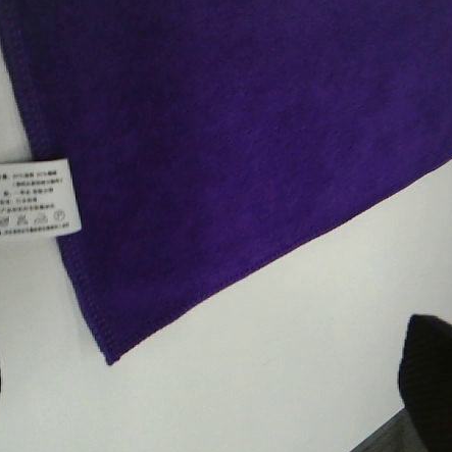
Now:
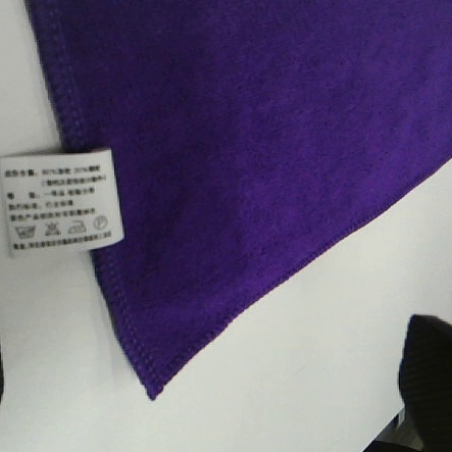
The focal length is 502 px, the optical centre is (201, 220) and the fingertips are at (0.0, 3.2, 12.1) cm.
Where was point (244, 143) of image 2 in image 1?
[194, 157]
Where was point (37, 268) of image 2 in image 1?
[13, 252]
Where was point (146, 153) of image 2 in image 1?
[102, 163]
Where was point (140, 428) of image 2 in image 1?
[103, 392]
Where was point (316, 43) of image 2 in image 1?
[261, 75]
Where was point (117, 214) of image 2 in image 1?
[74, 209]
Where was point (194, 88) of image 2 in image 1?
[144, 113]
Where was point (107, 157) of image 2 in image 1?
[63, 164]
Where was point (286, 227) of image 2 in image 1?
[241, 230]
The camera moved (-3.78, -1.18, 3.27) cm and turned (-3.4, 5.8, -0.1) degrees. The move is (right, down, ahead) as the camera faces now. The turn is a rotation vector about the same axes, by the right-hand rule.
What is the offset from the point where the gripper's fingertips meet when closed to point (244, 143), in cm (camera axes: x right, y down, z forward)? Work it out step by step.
In image 1: (194, 157)
Lens distortion: small
Without the rotation = (194, 157) rotated by (3.4, -5.8, 0.1) degrees = (143, 126)
Shift in x = 143 − 244 = -101 px
Pixels from centre = 143 − 201 = -58 px
Depth = (focal length × move right − pixels from centre × move ahead) / shift = (502 × (-3.78) − (-58) × 3.27) / (-101) = (-1897.56 − (-189.66)) / (-101) = -1707.9 / (-101) = 16.9 cm
Right of the camera = (x − centre x) × depth / focal length = (244 − 201) × 16.9 / 502 = 1.4 cm
Down from the camera = (y − centre y) × depth / focal length = (143 − 220) × 16.9 / 502 = -2.6 cm
From the fingertips = (right, down, depth) − fingertips = (1.4, -2.6, 16.9) − (0.0, 3.2, 12.1) = (1.4, -5.8, 4.8) cm
Is that point where the fingertips would close? no
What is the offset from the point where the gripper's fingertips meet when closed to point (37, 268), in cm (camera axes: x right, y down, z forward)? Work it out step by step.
In image 1: (13, 252)
Lens distortion: small
Without the rotation = (13, 252) rotated by (3.4, -5.8, 0.1) degrees = (-47, 223)
Shift in x = -47 − 37 = -84 px
Pixels from centre = -47 − 201 = -248 px
Depth = (focal length × move right − pixels from centre × move ahead) / shift = (502 × (-3.78) − (-248) × 3.27) / (-84) = (-1897.56 − (-810.96)) / (-84) = -1086.6 / (-84) = 12.9 cm
Right of the camera = (x − centre x) × depth / focal length = (37 − 201) × 12.9 / 502 = -4.2 cm
Down from the camera = (y − centre y) × depth / focal length = (268 − 220) × 12.9 / 502 = 1.2 cm
From the fingertips = (right, down, depth) − fingertips = (-4.2, 1.2, 12.9) − (0.0, 3.2, 12.1) = (-4.2, -2.0, 0.8) cm
Is that point where the fingertips would close? no
